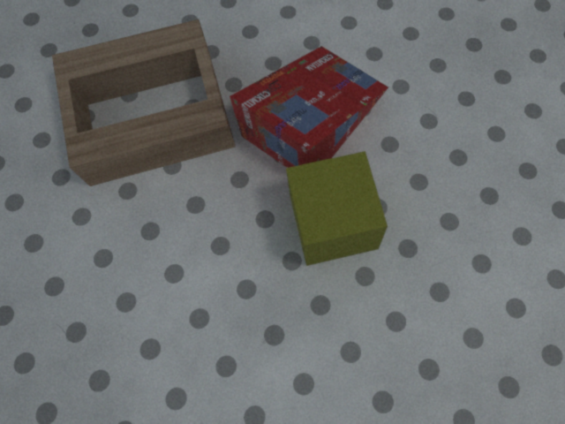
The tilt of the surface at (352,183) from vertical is 90°.
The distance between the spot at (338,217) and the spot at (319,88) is 83 mm.
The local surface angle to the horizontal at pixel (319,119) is 29°.
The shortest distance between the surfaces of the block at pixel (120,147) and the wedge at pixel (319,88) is 5 mm.
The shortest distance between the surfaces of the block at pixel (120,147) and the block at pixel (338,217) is 43 mm.
